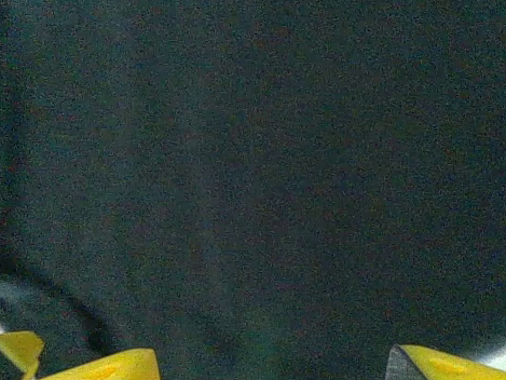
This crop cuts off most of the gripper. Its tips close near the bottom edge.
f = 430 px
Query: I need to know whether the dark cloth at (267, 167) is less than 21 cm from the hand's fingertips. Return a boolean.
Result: true
